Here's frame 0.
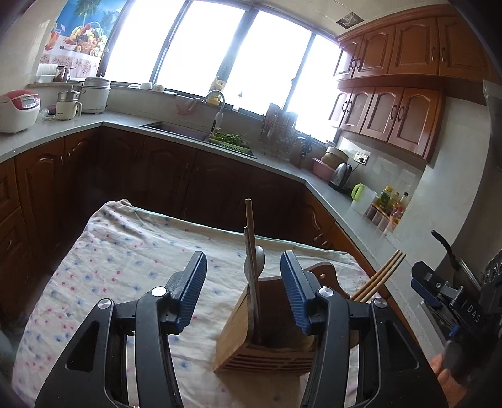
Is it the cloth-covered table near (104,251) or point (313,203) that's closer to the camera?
The cloth-covered table near (104,251).
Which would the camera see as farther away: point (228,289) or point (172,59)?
Point (172,59).
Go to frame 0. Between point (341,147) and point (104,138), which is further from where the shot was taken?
Point (341,147).
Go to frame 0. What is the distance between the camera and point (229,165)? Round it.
116 cm.
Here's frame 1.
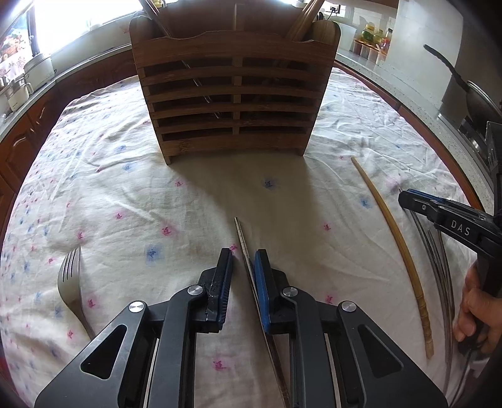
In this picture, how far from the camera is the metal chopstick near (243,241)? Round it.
13 cm.
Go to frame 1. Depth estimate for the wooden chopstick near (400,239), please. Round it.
13 cm.
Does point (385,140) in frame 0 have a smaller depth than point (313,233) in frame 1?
No.
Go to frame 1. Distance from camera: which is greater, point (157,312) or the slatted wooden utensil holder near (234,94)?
The slatted wooden utensil holder near (234,94).
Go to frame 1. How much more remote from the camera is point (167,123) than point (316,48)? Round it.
4 cm.
